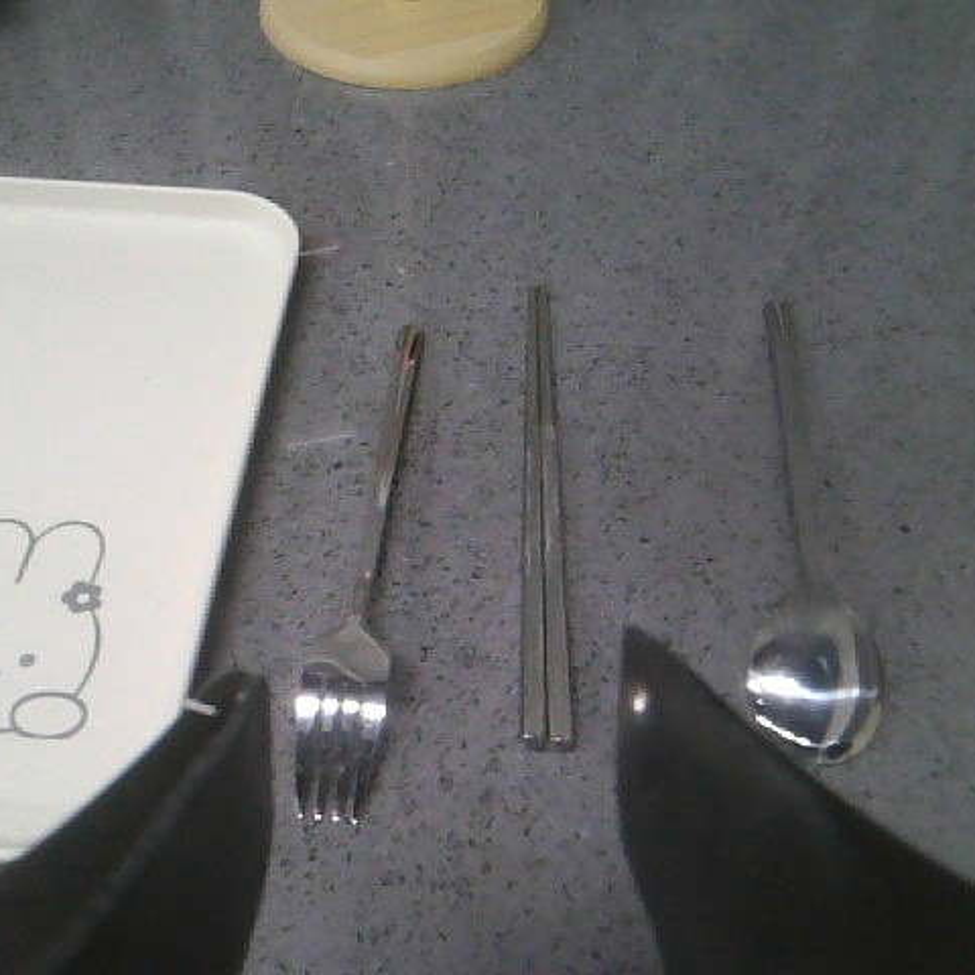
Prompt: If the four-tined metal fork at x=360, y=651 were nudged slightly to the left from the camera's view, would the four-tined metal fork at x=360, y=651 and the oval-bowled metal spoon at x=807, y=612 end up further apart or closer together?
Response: further apart

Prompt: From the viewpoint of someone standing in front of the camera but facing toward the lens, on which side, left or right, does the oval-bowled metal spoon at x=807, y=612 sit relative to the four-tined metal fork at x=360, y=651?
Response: left

